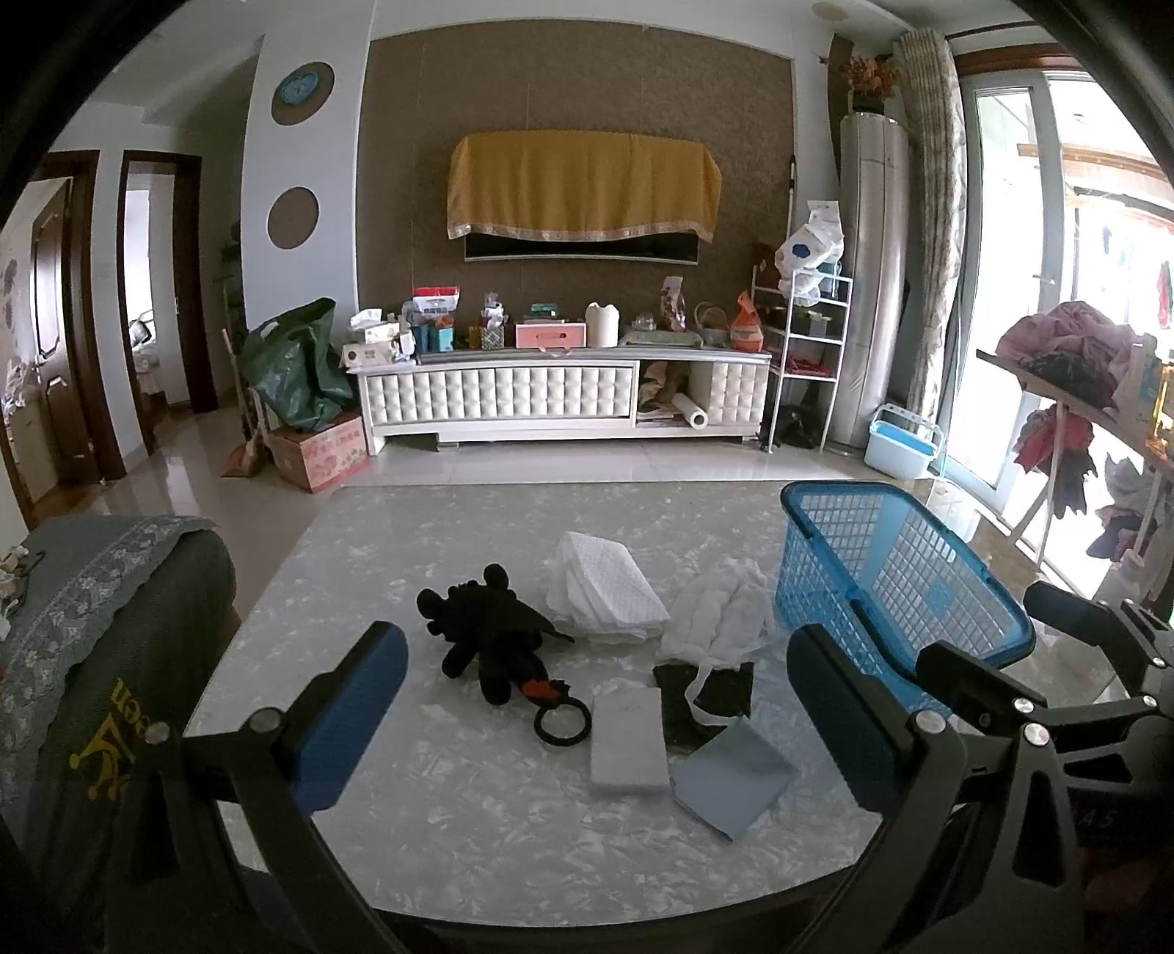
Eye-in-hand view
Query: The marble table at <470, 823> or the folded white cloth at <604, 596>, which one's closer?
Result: The marble table is closer to the camera.
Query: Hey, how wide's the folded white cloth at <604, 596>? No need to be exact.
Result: About 12 centimetres, judging by the image.
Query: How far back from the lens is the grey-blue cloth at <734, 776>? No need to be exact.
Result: Roughly 28 centimetres from the viewpoint.
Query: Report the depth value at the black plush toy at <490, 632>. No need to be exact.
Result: Depth: 35 centimetres.
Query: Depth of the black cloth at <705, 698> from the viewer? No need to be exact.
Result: 34 centimetres.
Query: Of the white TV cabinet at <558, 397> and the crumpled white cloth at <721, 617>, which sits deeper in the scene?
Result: The white TV cabinet, it's more distant.
